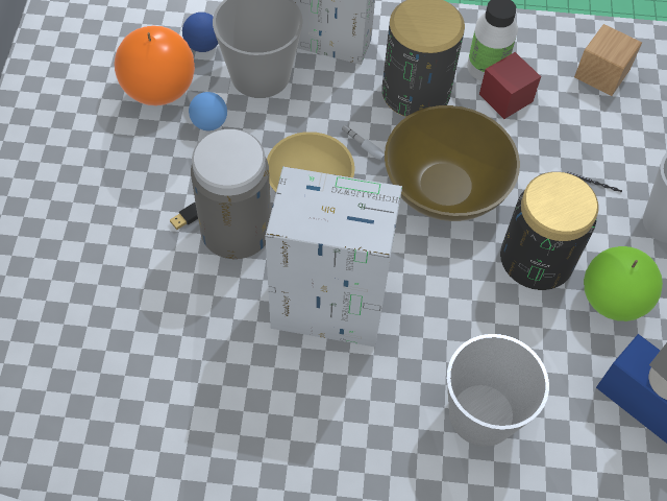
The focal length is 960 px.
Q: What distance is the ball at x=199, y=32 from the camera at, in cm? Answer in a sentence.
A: It's about 102.0 centimetres away.
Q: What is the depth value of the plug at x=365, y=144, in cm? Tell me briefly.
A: About 98.6 centimetres.
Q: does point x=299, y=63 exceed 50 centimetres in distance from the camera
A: yep
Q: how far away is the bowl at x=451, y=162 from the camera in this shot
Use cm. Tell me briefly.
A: Close to 98.4 centimetres.
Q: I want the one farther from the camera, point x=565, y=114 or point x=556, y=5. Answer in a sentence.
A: I'd go with point x=556, y=5.
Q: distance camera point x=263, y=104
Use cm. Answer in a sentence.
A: I'd say 102.0 centimetres.
